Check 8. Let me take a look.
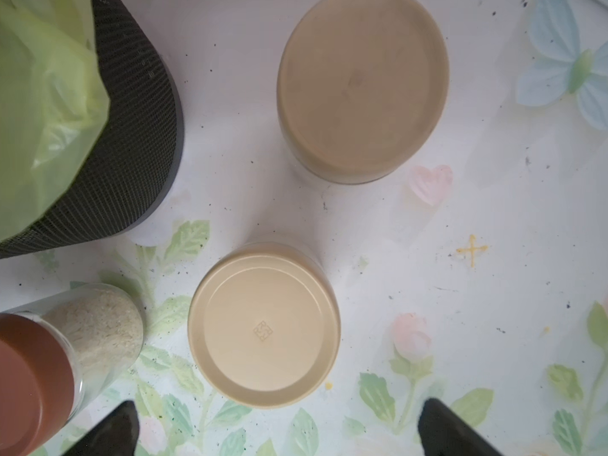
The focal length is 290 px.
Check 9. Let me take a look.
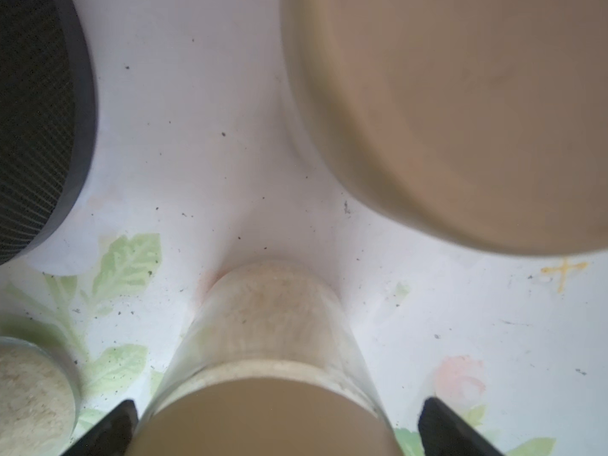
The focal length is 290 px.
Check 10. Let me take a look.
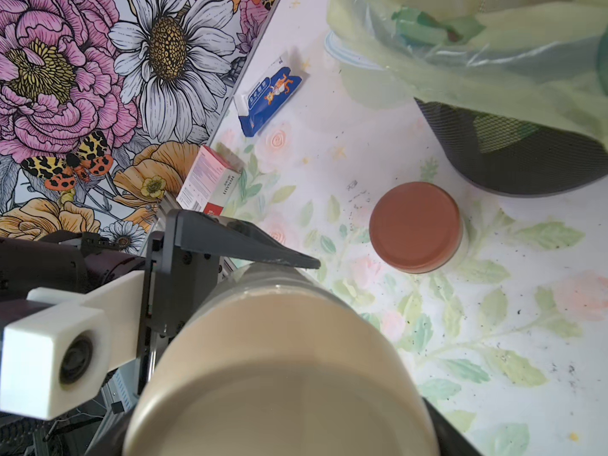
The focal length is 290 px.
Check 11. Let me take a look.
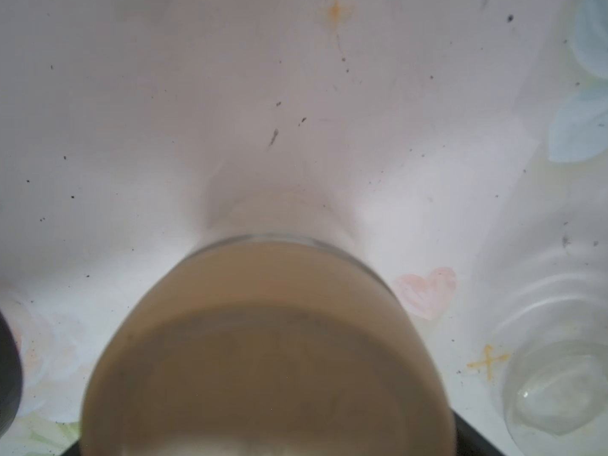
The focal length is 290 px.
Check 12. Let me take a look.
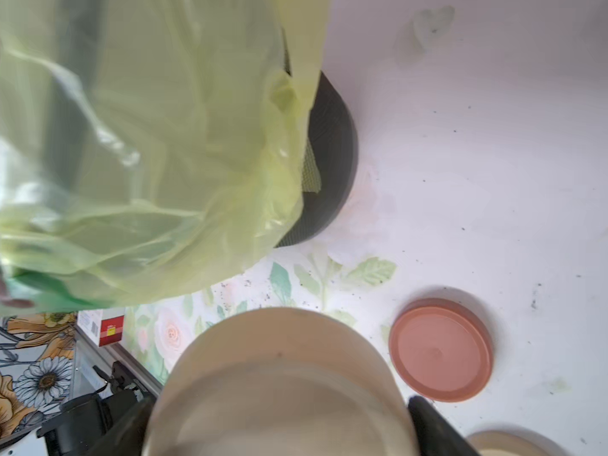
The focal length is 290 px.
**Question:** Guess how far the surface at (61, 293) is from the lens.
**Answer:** 3.7 inches

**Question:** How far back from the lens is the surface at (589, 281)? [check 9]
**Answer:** 7.4 inches

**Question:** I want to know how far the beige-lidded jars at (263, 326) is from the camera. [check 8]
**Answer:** 5.9 inches

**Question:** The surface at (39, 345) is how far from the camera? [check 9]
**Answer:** 6.5 inches

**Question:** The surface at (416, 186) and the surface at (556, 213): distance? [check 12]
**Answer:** 4.1 inches

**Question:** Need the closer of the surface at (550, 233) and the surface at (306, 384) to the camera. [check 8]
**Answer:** The surface at (306, 384)

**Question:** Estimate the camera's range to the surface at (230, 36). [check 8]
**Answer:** 9.9 inches

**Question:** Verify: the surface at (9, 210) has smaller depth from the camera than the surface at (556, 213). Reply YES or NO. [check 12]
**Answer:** YES

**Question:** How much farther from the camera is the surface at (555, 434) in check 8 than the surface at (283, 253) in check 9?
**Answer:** 4.6 inches

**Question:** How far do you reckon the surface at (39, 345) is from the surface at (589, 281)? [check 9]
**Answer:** 13.6 inches

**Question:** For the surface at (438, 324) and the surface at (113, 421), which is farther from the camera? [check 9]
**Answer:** The surface at (438, 324)

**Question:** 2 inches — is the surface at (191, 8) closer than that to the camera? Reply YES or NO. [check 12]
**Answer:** NO

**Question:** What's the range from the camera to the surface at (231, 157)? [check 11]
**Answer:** 6.1 inches

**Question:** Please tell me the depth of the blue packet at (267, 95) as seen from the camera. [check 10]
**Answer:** 20.7 inches

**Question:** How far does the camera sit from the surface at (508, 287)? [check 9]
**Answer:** 7.2 inches

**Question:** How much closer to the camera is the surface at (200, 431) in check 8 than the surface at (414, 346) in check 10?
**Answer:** 4.0 inches

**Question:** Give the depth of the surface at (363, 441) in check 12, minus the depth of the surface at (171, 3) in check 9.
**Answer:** -2.4 inches

